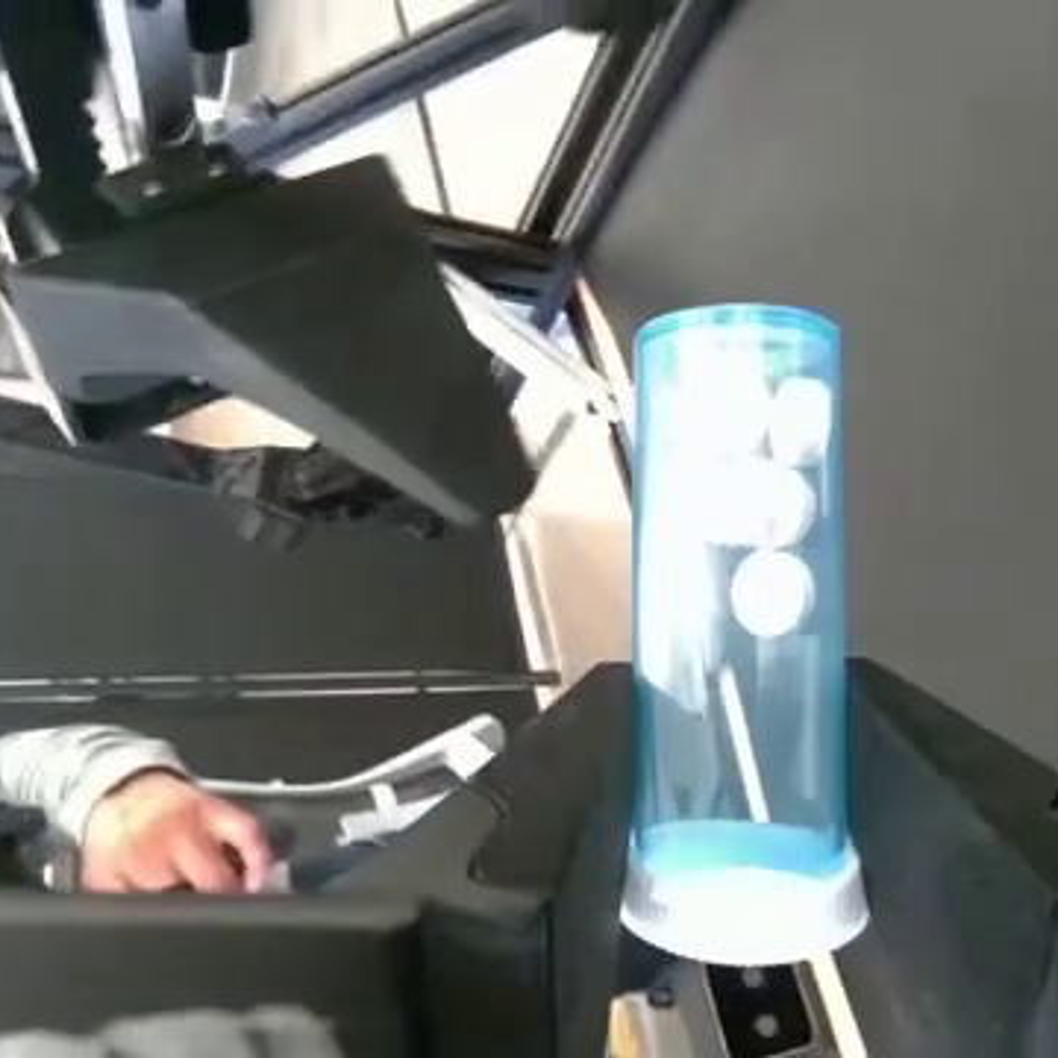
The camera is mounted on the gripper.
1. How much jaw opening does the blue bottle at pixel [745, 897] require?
0.8 inches.
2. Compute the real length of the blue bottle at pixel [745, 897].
2.6 inches.
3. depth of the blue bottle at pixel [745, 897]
3.5 inches.
